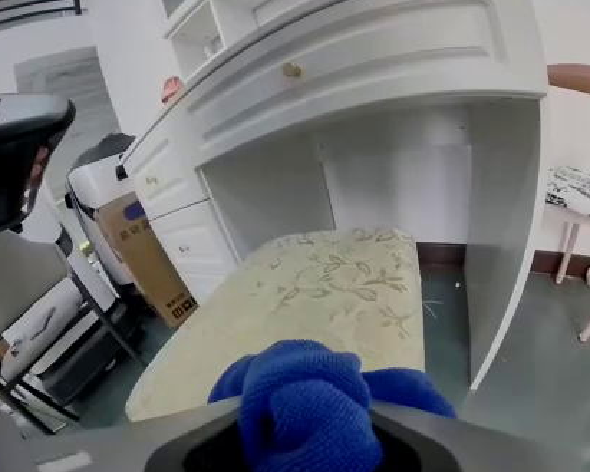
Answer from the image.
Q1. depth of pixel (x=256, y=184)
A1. approx. 62.8 cm

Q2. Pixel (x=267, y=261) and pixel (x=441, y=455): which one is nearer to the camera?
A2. pixel (x=441, y=455)

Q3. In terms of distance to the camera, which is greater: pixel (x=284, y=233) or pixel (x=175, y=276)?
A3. pixel (x=175, y=276)

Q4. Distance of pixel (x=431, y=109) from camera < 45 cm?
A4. no

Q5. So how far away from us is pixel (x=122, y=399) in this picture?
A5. approx. 61.1 cm

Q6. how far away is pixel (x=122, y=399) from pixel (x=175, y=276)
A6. approx. 63.2 cm

